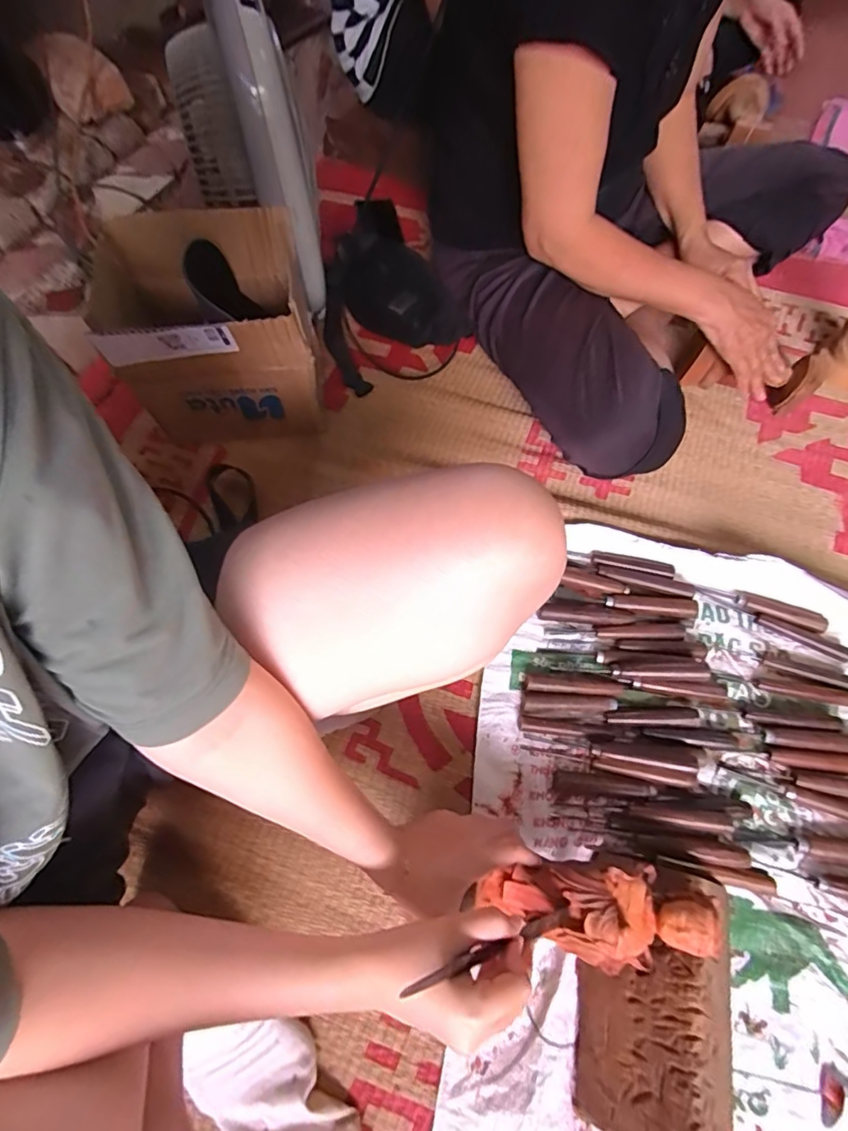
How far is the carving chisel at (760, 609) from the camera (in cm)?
66.0
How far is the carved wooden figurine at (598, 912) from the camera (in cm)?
45.0
